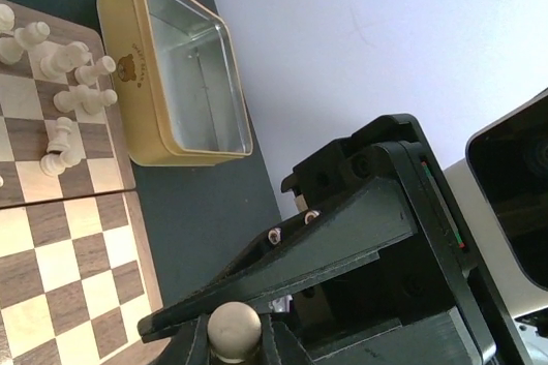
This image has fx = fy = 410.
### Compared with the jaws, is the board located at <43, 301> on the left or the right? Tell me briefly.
Should be left.

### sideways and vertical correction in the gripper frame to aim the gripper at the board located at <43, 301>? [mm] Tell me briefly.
It's 125 millimeters to the left and 100 millimeters down.

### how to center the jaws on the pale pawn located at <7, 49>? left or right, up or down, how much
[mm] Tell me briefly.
Go 151 millimeters to the left and 48 millimeters up.

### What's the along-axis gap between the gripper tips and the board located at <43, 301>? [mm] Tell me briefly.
Close to 134 millimeters.

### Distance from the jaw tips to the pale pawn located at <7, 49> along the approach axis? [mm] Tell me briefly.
204 millimeters in the pointing direction.

